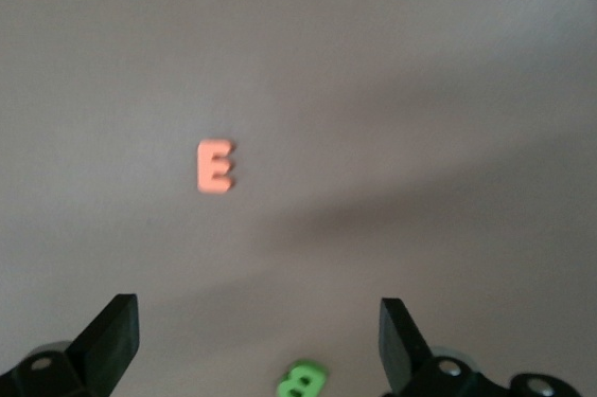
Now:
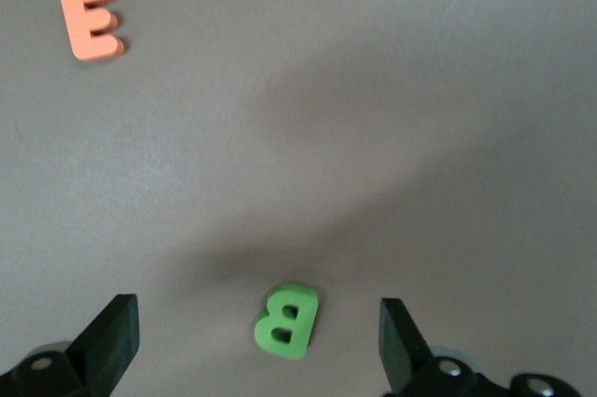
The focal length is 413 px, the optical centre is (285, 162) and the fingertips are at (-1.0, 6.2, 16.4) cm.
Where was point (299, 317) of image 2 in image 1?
[310, 385]
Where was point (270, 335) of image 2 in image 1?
[286, 393]
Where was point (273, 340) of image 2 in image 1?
[288, 396]
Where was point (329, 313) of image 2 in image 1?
[331, 385]
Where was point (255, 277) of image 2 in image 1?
[284, 352]
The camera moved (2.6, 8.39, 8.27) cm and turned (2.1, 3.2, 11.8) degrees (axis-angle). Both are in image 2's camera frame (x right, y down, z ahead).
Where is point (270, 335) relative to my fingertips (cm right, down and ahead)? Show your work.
Match in image 1: (286, 393)
Lens distortion: small
Corrected for the turn = (286, 393) rotated by (-2.1, -3.2, -11.8) degrees = (313, 410)
Parallax in y = 410 - 335 = 75 px
Pixels from centre = 410 - 162 = 248 px
Depth = (focal length * move down - pixels from centre * move ahead) / parallax = (413 * 8.39 - 248 * 8.27) / 75 = (3465.07 - 2050.96) / 75 = 1414.11 / 75 = 18.9 cm
Right of the camera = (x - centre x) * depth / focal length = (270 - 285) * 18.9 / 413 = -0.7 cm
Down from the camera = (y - centre y) * depth / focal length = (335 - 162) * 18.9 / 413 = 7.9 cm
From the fingertips = (right, down, depth) - fingertips = (-0.7, 7.9, 18.9) - (-1.0, 6.2, 16.4) = (0.3, 1.7, 2.5) cm
Would closing now pinch that exact spot? no
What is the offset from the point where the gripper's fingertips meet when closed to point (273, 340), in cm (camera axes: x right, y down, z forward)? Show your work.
Match in image 1: (288, 396)
Lens distortion: small
Corrected for the turn = (288, 396) rotated by (-2.1, -3.2, -11.8) degrees = (315, 412)
Parallax in y = 412 - 340 = 72 px
Pixels from centre = 412 - 162 = 250 px
Depth = (focal length * move down - pixels from centre * move ahead) / parallax = (413 * 8.39 - 250 * 8.27) / 72 = (3465.07 - 2067.5) / 72 = 1397.57 / 72 = 19.4 cm
Right of the camera = (x - centre x) * depth / focal length = (273 - 285) * 19.4 / 413 = -0.6 cm
Down from the camera = (y - centre y) * depth / focal length = (340 - 162) * 19.4 / 413 = 8.4 cm
From the fingertips = (right, down, depth) - fingertips = (-0.6, 8.4, 19.4) - (-1.0, 6.2, 16.4) = (0.4, 2.2, 3.0) cm
Would closing now pinch that exact spot? no
